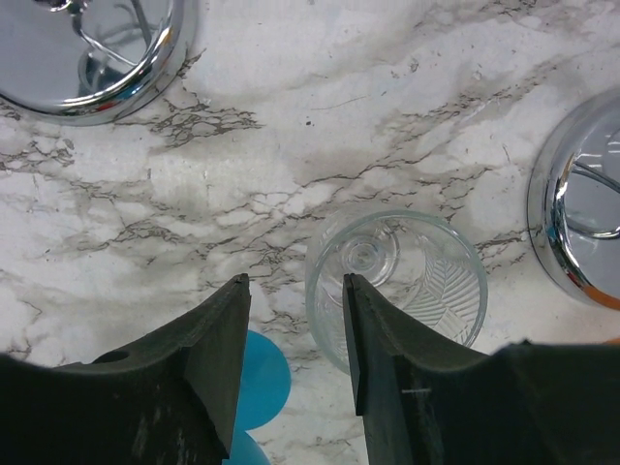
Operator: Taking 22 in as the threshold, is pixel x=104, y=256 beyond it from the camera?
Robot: no
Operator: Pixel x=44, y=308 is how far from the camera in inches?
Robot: Roughly 10.0 in from the viewpoint.
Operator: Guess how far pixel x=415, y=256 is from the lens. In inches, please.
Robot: 10.4 in, roughly.
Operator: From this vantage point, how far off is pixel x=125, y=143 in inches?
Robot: 9.5 in.
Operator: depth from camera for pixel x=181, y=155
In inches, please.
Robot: Pixel x=181, y=155 sits about 9.6 in away.
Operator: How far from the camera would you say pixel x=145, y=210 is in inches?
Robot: 9.7 in.
